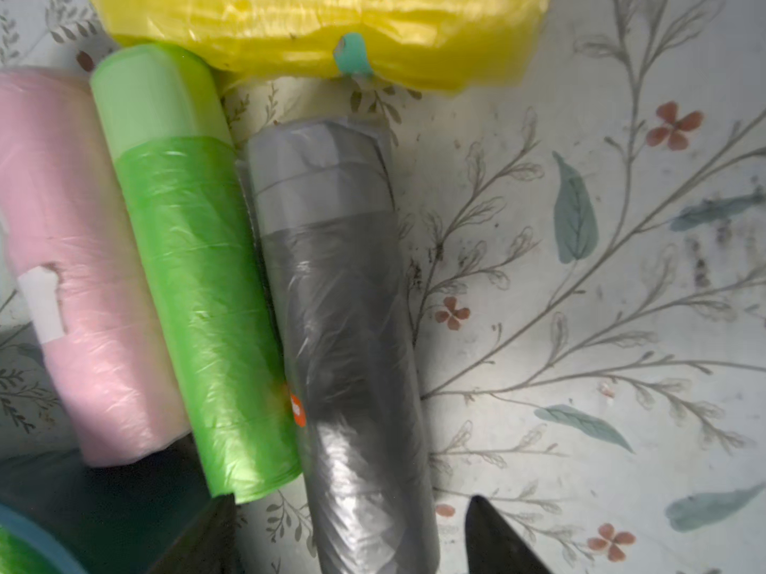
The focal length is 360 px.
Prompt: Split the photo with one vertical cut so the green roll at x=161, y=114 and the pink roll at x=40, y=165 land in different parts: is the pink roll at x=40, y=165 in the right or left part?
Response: Left

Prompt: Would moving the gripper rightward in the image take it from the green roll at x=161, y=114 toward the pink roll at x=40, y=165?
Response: No

